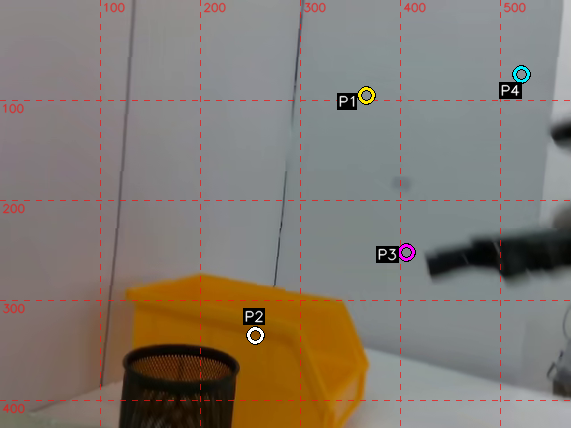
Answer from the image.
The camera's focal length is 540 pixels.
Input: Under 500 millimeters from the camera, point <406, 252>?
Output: no
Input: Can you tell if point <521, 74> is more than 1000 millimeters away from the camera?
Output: no
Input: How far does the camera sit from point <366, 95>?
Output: approx. 895 millimeters
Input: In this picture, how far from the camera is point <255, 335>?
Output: approx. 482 millimeters
